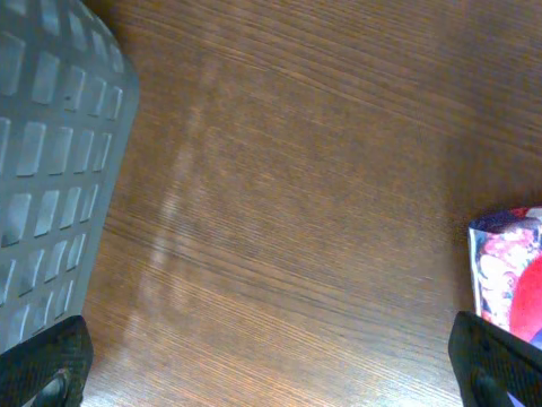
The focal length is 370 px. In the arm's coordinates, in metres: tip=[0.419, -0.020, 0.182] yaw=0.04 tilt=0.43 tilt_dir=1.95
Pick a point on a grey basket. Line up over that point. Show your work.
Grey basket: pixel (25, 86)
Going straight down, the gripper lands at: (309, 236)
Error right in the picture ≈ -0.121 m
Error up in the picture ≈ 0.083 m
Picture right, in the arm's axes = (cos(yaw), sin(yaw)) = (cos(0.04), sin(0.04)) = (0.999, 0.040)
Picture up, in the arm's axes = (-sin(yaw), cos(yaw)) = (-0.040, 0.999)
Move = error right × picture right + error up × picture up = -0.121 × (0.999, 0.040) + 0.083 × (-0.040, 0.999) = (-0.124, 0.078) m
New position = tip + move = (0.419, -0.020) + (-0.124, 0.078) = (0.295, 0.058) m
Distance to move = √((-0.124)² + 0.078²) = 0.146 m
Already lined up (within 0.02 m)? 0.146 ≥ 0.02, so no
